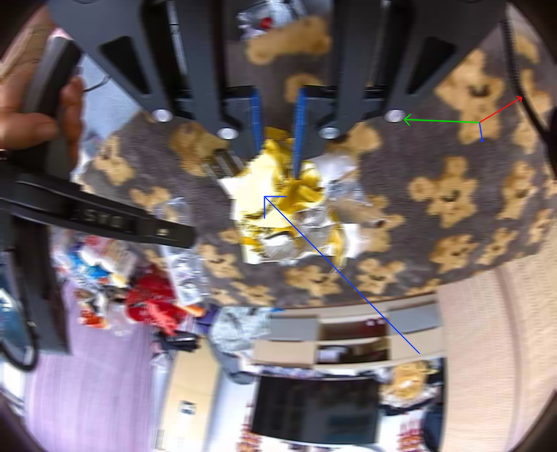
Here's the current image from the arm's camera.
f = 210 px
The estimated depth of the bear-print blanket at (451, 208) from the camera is 24.2 centimetres.
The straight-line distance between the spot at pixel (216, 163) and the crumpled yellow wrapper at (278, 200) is 17.4 centimetres.
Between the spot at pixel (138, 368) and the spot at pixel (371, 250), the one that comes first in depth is the spot at pixel (371, 250).
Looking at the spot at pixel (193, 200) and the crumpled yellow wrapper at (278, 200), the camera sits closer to the crumpled yellow wrapper at (278, 200).
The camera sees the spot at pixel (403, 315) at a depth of 121.1 centimetres.
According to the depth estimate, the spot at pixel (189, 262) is 18.4 centimetres from the camera.
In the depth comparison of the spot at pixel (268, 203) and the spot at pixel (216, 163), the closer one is the spot at pixel (268, 203).
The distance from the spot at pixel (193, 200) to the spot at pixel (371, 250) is 29.9 centimetres.
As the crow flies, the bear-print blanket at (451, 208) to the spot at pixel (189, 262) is 35.2 centimetres.
